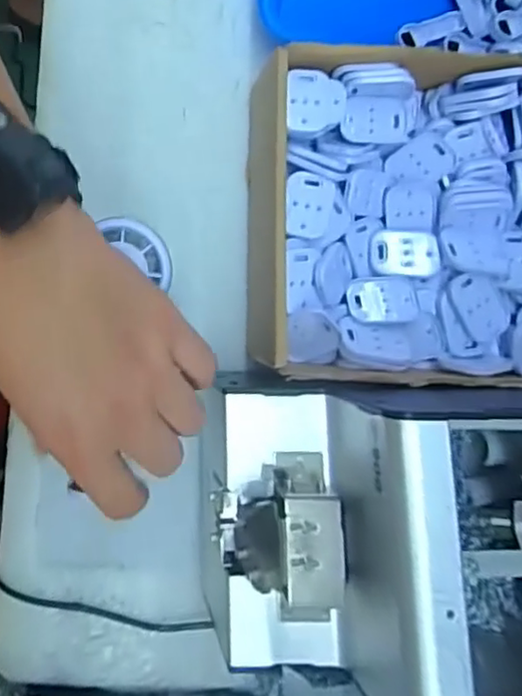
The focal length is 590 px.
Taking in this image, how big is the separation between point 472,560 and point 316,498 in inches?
2.47

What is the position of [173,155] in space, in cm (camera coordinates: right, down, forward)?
(-5.7, -13.0, 37.6)

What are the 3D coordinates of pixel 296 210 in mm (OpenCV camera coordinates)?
(21, -86, 360)

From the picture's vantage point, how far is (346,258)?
1.269ft

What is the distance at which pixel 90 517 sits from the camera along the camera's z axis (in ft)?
1.267

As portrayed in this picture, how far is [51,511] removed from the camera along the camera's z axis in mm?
379

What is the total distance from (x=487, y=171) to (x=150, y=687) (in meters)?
0.364

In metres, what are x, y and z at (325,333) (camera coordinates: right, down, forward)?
(0.034, -0.014, 0.367)

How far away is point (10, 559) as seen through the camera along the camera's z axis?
0.374 m

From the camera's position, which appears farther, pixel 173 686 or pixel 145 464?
pixel 173 686

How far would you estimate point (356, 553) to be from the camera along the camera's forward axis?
13.61 inches

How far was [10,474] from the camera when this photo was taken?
372mm

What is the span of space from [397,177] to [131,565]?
28.9 centimetres

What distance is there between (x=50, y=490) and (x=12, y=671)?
0.095 metres

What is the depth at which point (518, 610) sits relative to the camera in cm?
37.4

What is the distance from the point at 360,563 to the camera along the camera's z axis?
343mm

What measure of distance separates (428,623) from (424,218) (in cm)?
21.6

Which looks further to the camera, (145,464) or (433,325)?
(433,325)

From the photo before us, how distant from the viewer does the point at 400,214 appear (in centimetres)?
39.3

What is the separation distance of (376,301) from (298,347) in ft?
0.187
